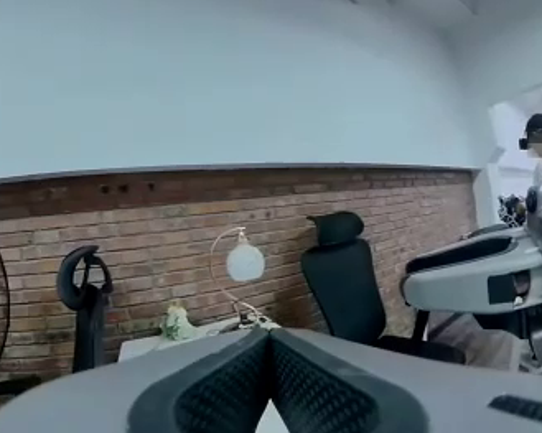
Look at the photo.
Prompt: How far into the scene is point x=205, y=43, counting from the camera?
Response: 99.2 centimeters, roughly.

Prompt: Along the viewing direction, how far away is point x=251, y=124?
Response: Maybe 107.0 centimeters.

Prompt: How far into the scene is point x=335, y=303, counting from the camera?
Response: I'd say 106.4 centimeters.

Prompt: So is point x=231, y=25 further from the camera than 180 centimeters, would you say? Yes or no?
Response: No

Prompt: What is the distance between point x=205, y=43 and point x=70, y=132, measured point to point?
Response: Roughly 70.9 centimeters.

Prompt: Please report the distance between the lens and point x=70, y=132.
Response: 75.1 centimeters or so.

Prompt: Which has more distance from the camera: point x=305, y=231 or point x=152, y=183?
Response: That's point x=305, y=231.

